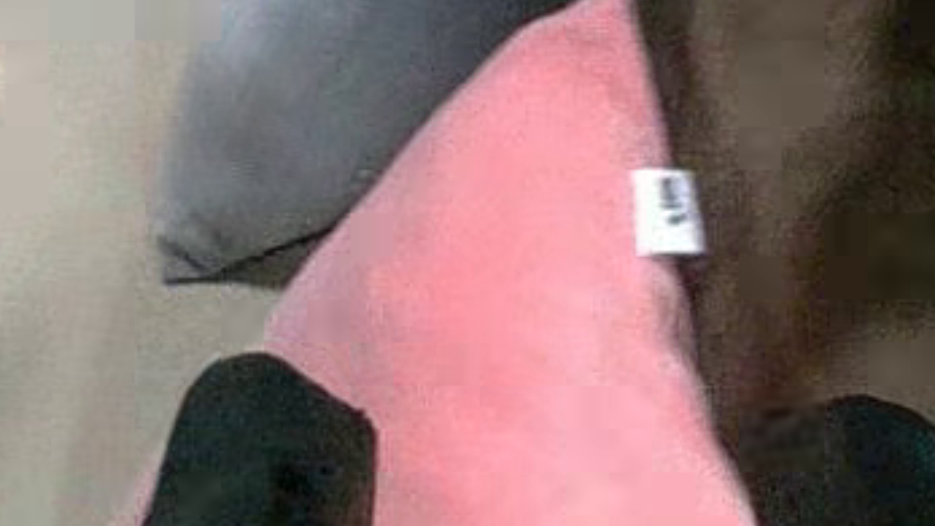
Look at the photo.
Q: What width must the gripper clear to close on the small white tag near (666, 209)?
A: Maybe 1.8 cm.
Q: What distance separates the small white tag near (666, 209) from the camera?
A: That's 29.8 cm.
